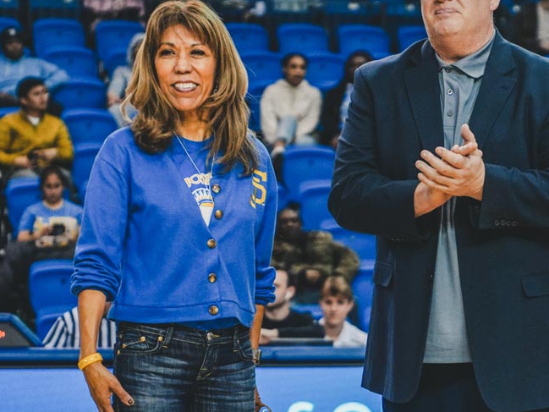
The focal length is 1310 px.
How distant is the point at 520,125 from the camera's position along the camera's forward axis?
315 cm

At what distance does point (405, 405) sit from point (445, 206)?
49 centimetres

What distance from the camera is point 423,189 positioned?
3022 mm

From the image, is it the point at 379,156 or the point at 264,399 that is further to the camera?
the point at 264,399

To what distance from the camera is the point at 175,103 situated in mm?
3260

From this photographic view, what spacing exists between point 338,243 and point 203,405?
5084 mm

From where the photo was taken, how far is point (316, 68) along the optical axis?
37.3 ft

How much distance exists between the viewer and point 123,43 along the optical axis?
1131 centimetres

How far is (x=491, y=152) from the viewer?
3135 millimetres

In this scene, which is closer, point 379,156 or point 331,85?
point 379,156

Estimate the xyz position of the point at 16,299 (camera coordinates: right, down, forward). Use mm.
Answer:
(-1585, 577, 8151)

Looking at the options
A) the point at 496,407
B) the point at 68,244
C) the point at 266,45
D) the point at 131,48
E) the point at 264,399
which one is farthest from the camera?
the point at 266,45

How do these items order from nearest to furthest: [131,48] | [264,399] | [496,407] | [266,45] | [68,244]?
[496,407], [264,399], [68,244], [131,48], [266,45]

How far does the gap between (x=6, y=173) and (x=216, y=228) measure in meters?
6.54

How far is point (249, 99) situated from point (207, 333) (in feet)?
2.51

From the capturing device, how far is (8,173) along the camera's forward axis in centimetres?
946

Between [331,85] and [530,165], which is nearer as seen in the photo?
[530,165]

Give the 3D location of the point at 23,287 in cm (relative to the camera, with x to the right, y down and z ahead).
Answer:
(-156, 50, 824)

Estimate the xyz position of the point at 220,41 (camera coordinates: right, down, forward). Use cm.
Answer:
(-13, -41, 328)

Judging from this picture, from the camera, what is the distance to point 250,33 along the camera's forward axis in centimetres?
1175

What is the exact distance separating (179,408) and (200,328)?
20cm

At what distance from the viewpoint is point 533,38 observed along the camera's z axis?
466 inches

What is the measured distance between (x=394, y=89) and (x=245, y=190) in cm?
45
